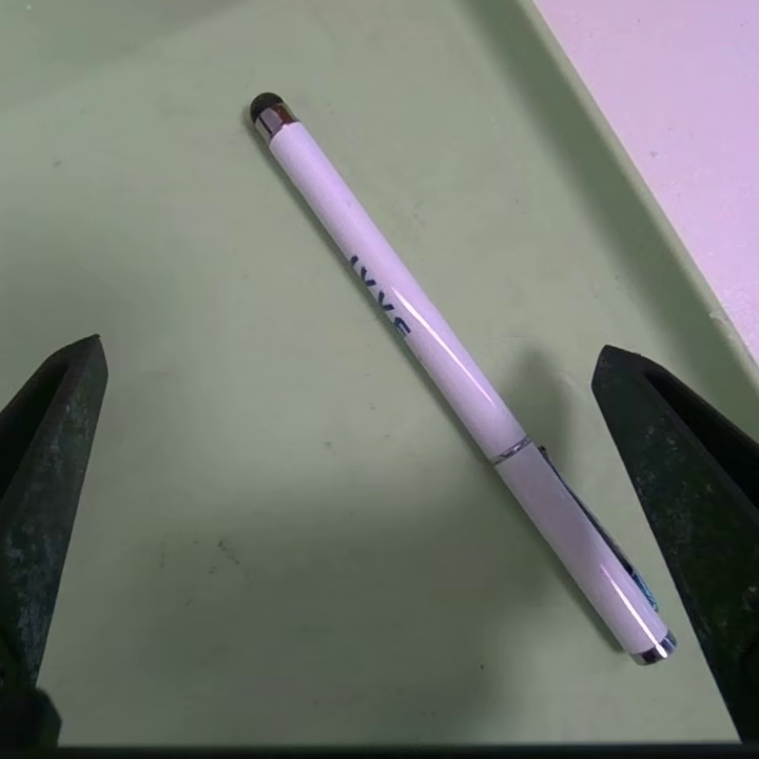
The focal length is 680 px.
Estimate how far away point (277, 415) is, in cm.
14.3
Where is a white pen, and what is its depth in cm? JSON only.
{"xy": [612, 586], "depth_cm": 12.8}
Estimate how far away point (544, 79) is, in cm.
14.7
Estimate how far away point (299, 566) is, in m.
0.138
